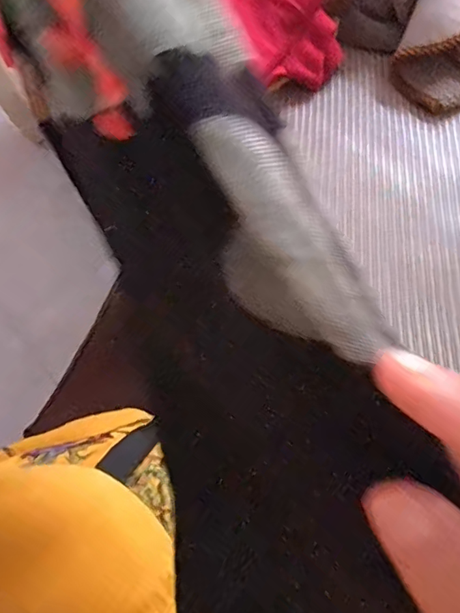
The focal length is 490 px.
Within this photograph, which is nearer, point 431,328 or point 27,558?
point 27,558

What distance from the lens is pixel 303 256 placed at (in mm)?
122

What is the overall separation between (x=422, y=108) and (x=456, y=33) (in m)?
0.10

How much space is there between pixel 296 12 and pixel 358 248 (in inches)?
11.94

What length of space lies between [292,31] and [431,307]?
36.9 cm

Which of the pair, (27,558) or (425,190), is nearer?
(27,558)

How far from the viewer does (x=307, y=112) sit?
614 millimetres

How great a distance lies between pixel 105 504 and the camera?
0.845 ft

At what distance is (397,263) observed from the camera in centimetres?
52.8

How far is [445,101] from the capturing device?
1.855 ft

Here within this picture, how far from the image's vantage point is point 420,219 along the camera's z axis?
21.17 inches

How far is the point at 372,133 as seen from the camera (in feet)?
1.94

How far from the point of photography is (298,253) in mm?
122

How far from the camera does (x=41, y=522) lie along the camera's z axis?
9.20 inches

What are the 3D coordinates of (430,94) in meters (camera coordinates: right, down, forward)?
(0.260, -0.276, 0.572)

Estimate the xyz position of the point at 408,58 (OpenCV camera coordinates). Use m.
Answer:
(0.231, -0.322, 0.569)

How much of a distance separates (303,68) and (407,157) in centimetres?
17.4

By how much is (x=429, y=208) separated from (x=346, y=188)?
10.1cm

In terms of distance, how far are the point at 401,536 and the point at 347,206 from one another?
1.557ft

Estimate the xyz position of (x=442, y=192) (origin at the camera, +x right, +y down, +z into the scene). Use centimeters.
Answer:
(25.7, -13.8, 54.6)
